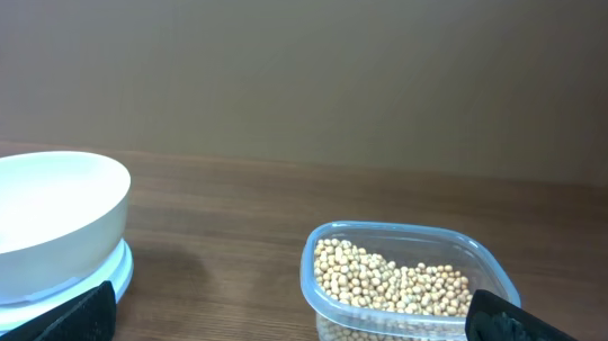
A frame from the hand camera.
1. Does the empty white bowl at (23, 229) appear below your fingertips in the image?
No.
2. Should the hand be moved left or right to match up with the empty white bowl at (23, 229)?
I'd say left.
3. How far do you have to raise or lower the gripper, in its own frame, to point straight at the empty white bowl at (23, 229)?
It's 12.5cm down.
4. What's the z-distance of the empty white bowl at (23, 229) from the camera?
Depth: 35.2cm.
